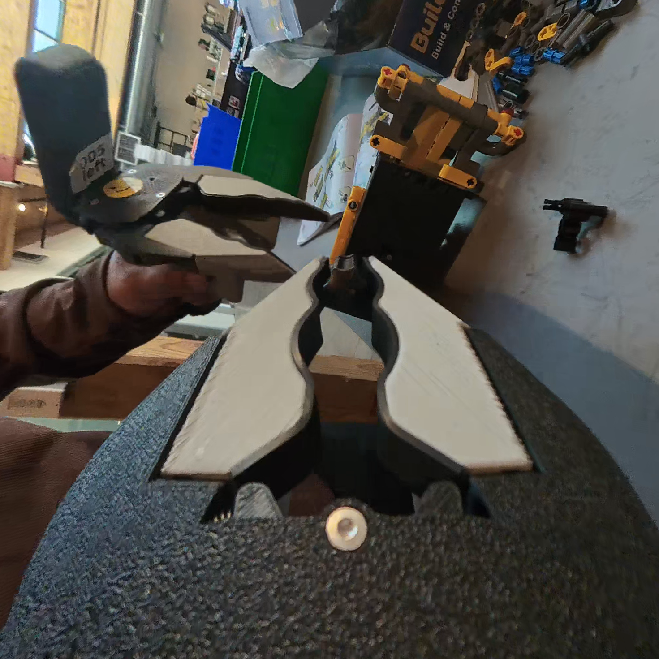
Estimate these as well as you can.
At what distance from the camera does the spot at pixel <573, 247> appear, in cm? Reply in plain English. From the lens, the spot at pixel <573, 247> is about 15.7 centimetres away.
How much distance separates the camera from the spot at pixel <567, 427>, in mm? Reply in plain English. The spot at pixel <567, 427> has a depth from the camera of 70 millimetres.
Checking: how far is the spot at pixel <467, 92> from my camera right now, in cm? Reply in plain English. From the lens, the spot at pixel <467, 92> is about 24.2 centimetres away.
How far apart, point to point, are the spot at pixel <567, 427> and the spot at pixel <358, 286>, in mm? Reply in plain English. The direct distance between the spot at pixel <567, 427> and the spot at pixel <358, 286> works out to 78 millimetres.
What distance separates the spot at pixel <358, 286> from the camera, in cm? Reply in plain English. The spot at pixel <358, 286> appears at a camera distance of 12.9 centimetres.
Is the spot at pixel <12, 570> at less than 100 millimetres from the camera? Nope.
